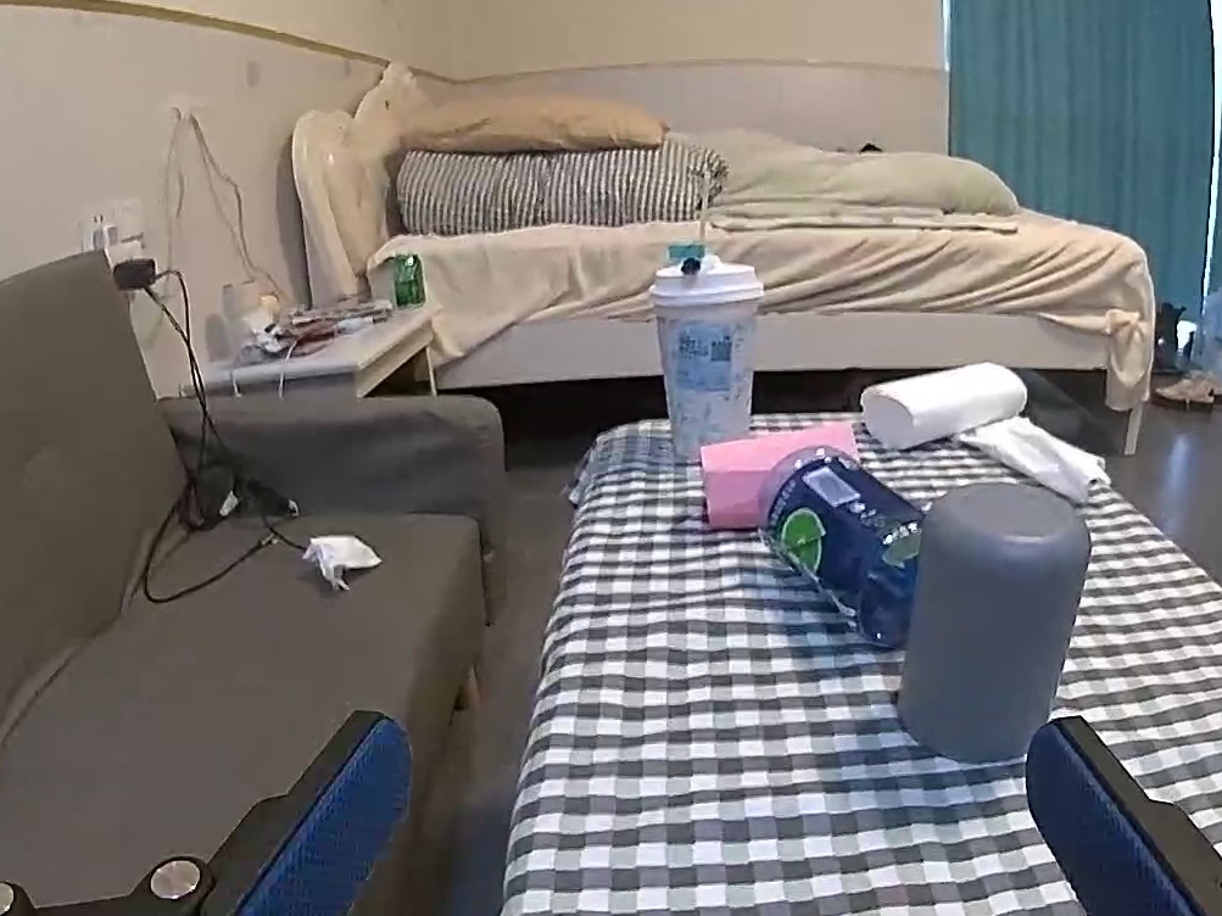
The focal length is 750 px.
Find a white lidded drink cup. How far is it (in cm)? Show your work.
Location: (704, 356)
Edges: (659, 351), (752, 360)
Size in the image = √((752 − 659)² + (360 − 351)²) = 93 px
Actual size ≈ 7.2 cm
Depth = focal length × actual size ÷ size in the image = 750 × 7.2 ÷ 93 = 58.1 cm
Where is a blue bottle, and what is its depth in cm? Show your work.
Location: (848, 545)
Edges: (819, 584), (903, 497)
Size in the image = √((903 − 819)² + (584 − 497)²) = 121 px
Actual size ≈ 6.1 cm
Depth = focal length × actual size ÷ size in the image = 750 × 6.1 ÷ 121 = 37.8 cm
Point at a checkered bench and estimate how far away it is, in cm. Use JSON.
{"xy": [805, 892], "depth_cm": 23.8}
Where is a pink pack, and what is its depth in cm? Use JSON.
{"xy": [752, 472], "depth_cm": 46.0}
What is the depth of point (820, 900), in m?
0.23
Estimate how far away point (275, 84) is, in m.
1.33
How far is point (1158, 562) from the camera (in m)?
0.43
